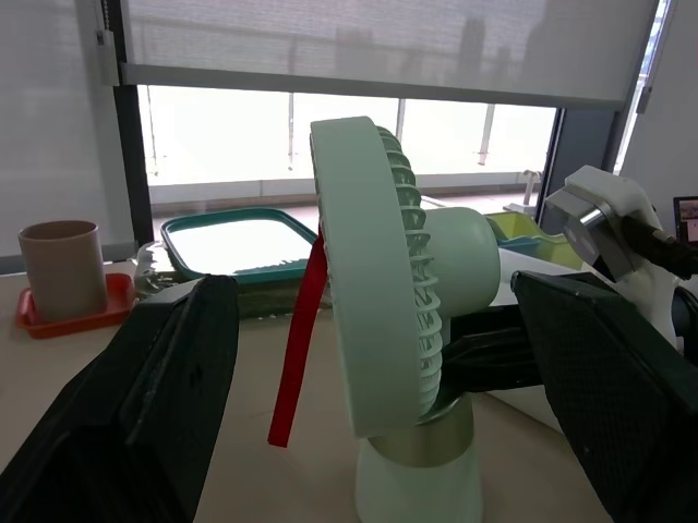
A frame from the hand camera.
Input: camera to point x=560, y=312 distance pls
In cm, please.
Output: Roughly 8.3 cm.
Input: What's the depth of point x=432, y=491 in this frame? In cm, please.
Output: Roughly 23.3 cm.
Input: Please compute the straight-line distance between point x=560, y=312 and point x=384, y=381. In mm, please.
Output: Roughly 66 mm.
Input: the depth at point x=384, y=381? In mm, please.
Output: Roughly 134 mm.
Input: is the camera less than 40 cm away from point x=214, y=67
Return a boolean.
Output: False
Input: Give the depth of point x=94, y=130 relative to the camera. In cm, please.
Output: Roughly 64.3 cm.
